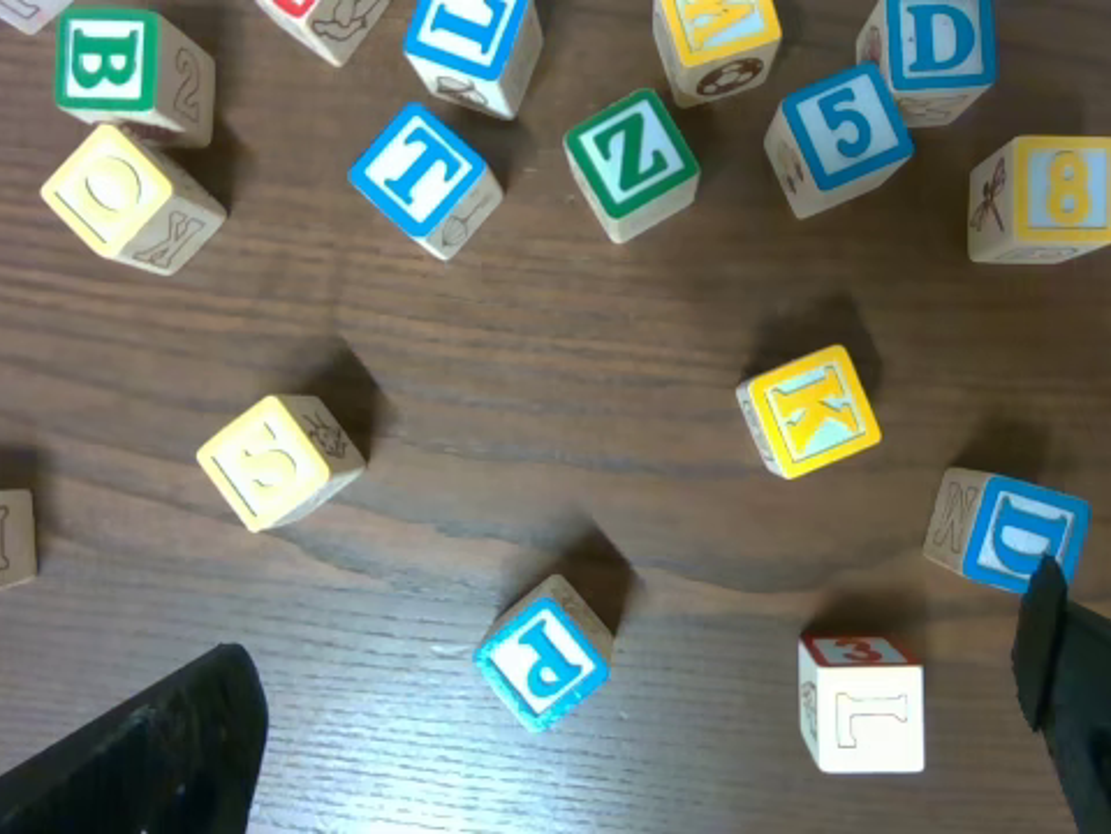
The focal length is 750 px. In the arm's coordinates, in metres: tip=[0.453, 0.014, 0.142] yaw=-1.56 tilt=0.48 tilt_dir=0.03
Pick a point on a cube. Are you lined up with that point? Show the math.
Cube: at (545, 652)
Where the gripper would land: (629, 546)
Gap right in the picture ≈ -0.024 m
Gap up in the picture ≈ -0.026 m
Picture right, in the arm's axes = (cos(yaw), sin(yaw)) = (cos(-1.56), sin(-1.56)) = (0.011, -1.000)
Picture up, in the arm's axes = (-sin(yaw), cos(yaw)) = (1.000, 0.011)
Move = gap right * picture right + gap up * picture up = -0.024 * (0.011, -1.000) + (-0.026) * (1.000, 0.011) = (-0.026, 0.024) m
New position = tip + move = (0.453, 0.014) + (-0.026, 0.024) = (0.427, 0.038) m
Distance to move = sqrt((-0.026)^2 + 0.024^2) = 0.035 m
Lined up (within 0.02 m)? 0.035 >= 0.02, so no
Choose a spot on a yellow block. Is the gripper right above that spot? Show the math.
Yellow block: at (107, 188)
Where the gripper would land: (629, 546)
Gap right in the picture ≈ -0.153 m
Gap up in the picture ≈ 0.107 m
Picture right, in the arm's axes = (cos(yaw), sin(yaw)) = (cos(-1.56), sin(-1.56)) = (0.011, -1.000)
Picture up, in the arm's axes = (-sin(yaw), cos(yaw)) = (1.000, 0.011)
Move = gap right * picture right + gap up * picture up = -0.153 * (0.011, -1.000) + 0.107 * (1.000, 0.011) = (0.105, 0.154) m
New position = tip + move = (0.453, 0.014) + (0.105, 0.154) = (0.558, 0.168) m
Distance to move = sqrt(0.105^2 + 0.154^2) = 0.186 m
Lined up (within 0.02 m)? 0.186 >= 0.02, so no
